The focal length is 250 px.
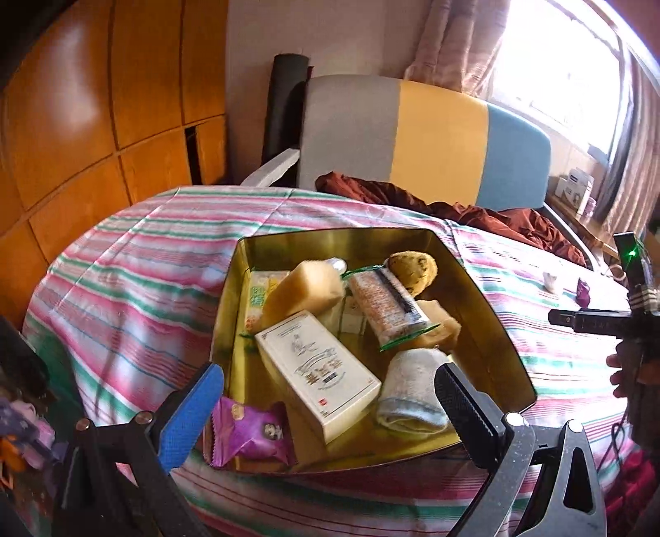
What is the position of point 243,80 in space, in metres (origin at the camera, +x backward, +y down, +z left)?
(-0.930, -1.082, 0.442)

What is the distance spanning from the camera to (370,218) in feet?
1.51

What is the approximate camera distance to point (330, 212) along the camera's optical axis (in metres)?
0.47

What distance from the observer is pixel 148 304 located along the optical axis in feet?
0.94

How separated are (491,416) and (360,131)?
3.361ft

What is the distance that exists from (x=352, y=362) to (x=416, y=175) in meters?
0.93

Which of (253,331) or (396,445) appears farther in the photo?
(253,331)

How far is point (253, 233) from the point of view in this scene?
415mm

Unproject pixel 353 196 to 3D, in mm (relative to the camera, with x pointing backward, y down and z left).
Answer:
(-553, -213, -57)

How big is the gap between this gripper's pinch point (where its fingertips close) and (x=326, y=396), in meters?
0.05

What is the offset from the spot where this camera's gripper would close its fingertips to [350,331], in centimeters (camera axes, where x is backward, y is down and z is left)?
(-13.6, 0.9, -2.4)

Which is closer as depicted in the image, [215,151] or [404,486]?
[404,486]

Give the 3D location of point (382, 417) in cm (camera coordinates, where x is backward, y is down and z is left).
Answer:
(-17.4, 9.8, -4.1)

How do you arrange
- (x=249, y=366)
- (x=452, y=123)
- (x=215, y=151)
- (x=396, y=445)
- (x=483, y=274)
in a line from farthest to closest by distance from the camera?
1. (x=215, y=151)
2. (x=452, y=123)
3. (x=483, y=274)
4. (x=249, y=366)
5. (x=396, y=445)

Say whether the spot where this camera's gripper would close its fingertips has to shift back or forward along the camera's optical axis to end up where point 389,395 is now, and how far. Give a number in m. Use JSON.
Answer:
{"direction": "forward", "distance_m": 0.047}

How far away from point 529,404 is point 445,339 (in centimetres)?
11.1

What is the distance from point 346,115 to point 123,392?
1.06 metres

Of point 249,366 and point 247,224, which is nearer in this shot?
point 249,366

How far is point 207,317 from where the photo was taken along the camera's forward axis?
0.28 m

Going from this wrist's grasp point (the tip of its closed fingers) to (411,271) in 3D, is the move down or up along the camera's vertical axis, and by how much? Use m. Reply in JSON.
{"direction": "up", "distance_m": 0.054}

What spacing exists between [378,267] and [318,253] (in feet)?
0.34

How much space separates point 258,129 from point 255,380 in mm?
1300

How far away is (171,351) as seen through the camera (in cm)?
23.9

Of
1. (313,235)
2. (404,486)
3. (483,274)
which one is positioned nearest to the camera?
(404,486)

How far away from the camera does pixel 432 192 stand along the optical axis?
2.989 feet

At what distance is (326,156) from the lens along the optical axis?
36.40 inches

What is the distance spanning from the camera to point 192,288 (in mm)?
314
